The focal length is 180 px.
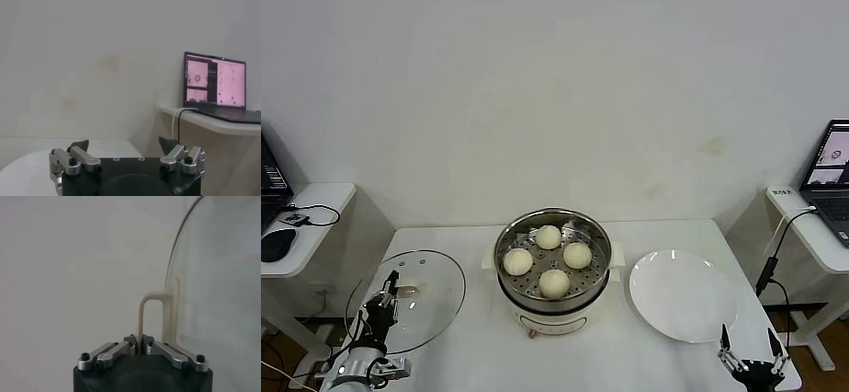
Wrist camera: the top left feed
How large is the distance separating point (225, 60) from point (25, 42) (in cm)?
89.5

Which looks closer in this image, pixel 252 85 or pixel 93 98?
pixel 93 98

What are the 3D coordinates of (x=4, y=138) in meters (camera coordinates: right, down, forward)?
(-0.458, 0.145, 0.592)

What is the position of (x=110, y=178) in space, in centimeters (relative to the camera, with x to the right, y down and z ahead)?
(-1.6, 6.3, 13.5)

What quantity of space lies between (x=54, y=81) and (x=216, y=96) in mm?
722

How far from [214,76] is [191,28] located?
0.820ft

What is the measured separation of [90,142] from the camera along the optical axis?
67.1 cm

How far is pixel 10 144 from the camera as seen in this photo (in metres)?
0.556

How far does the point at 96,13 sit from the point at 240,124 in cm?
63.5

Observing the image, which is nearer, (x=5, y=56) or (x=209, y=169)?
(x=5, y=56)

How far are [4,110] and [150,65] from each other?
1.970ft

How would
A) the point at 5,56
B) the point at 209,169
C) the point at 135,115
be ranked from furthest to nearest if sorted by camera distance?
the point at 209,169
the point at 135,115
the point at 5,56

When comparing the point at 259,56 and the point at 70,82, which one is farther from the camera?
the point at 259,56

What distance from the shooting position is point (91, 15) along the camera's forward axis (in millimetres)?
680

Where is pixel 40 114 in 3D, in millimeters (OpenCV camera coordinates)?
(-343, 64, 640)

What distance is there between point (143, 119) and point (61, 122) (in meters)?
0.346

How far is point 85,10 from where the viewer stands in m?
0.671

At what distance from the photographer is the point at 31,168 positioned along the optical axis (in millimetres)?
412

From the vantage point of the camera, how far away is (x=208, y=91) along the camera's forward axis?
2.756 feet

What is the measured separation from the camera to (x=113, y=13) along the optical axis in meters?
0.708

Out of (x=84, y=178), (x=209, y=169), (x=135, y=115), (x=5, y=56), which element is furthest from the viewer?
(x=209, y=169)

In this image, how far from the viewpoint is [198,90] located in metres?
0.824

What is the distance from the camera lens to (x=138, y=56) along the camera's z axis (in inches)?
29.71
